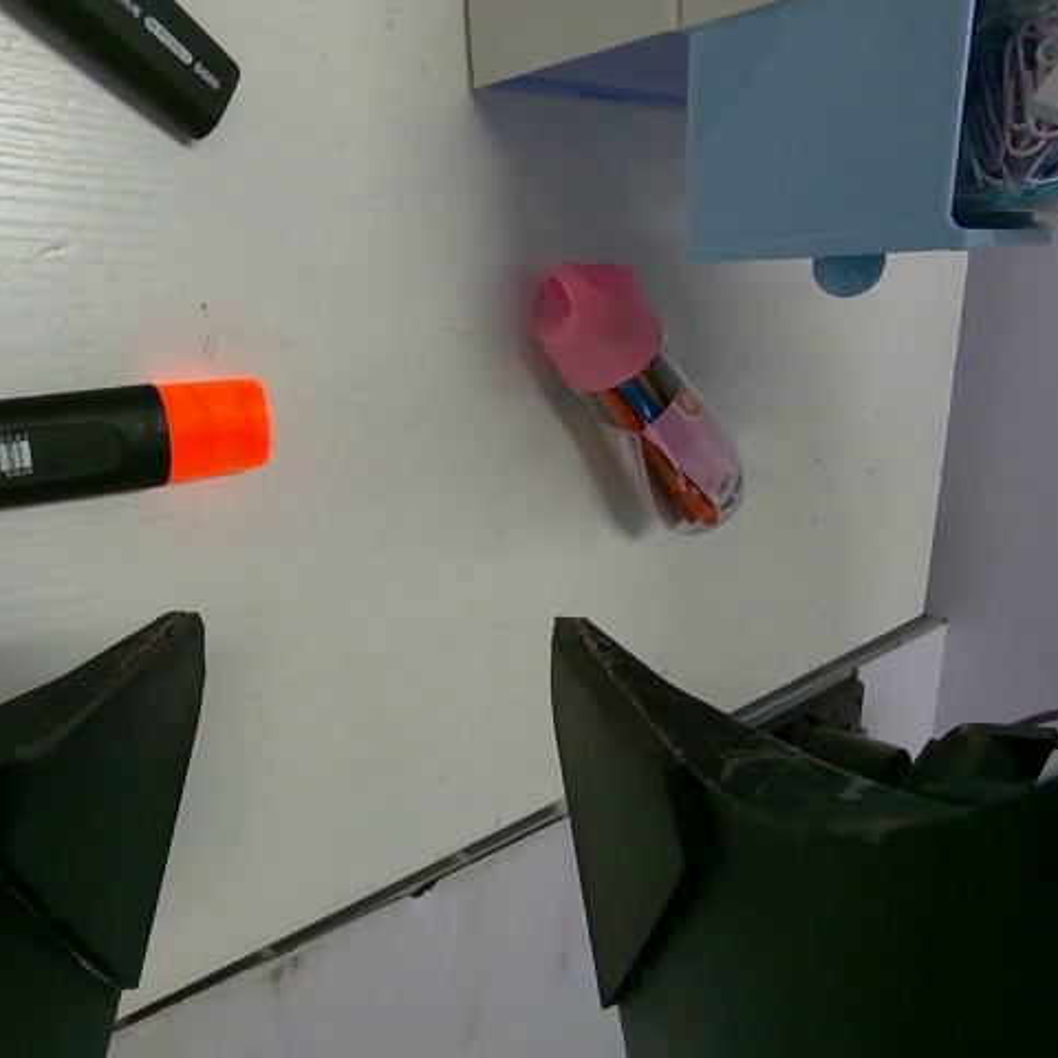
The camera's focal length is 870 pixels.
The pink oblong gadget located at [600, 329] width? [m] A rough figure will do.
It's about 0.04 m across.
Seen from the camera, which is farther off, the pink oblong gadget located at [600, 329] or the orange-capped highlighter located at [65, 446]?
The pink oblong gadget, by depth.
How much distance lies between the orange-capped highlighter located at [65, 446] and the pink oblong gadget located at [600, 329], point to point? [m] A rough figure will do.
Around 0.19 m, point to point.
